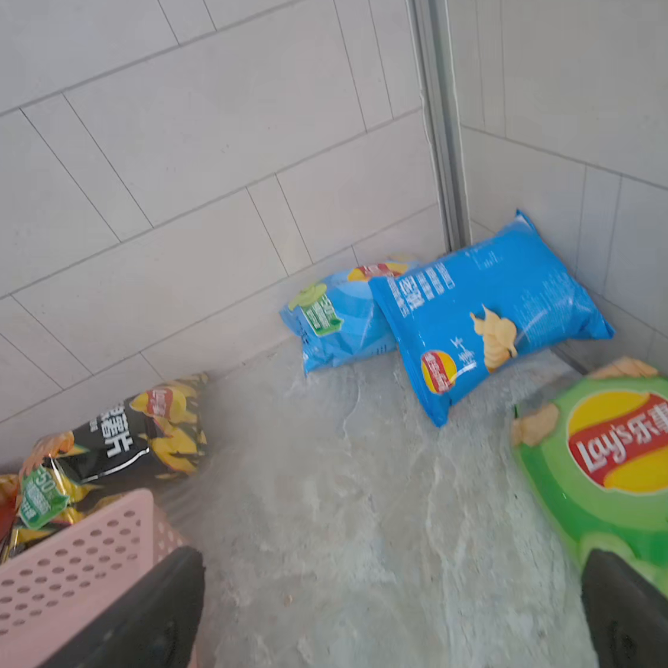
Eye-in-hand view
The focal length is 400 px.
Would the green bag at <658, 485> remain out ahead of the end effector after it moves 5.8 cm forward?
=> Yes
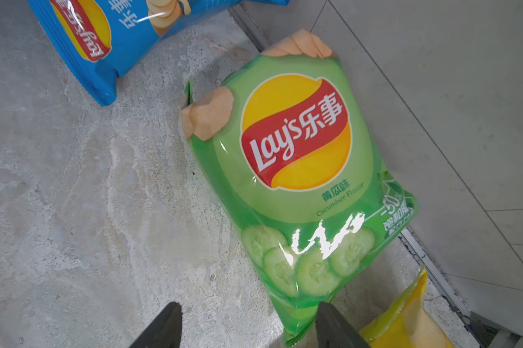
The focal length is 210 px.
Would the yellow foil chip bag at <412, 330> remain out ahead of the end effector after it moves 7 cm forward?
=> No
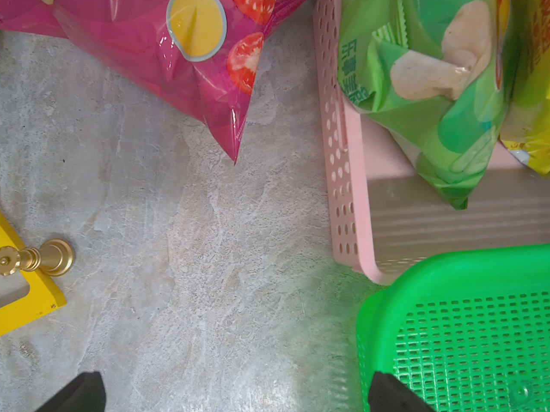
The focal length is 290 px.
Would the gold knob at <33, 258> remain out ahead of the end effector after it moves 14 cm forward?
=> No
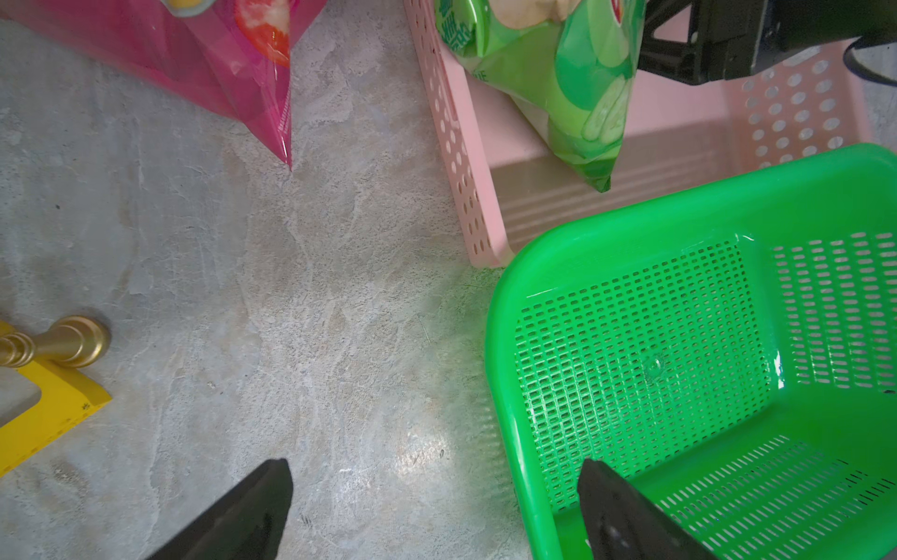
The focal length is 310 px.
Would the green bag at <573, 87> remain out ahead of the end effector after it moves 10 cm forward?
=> Yes
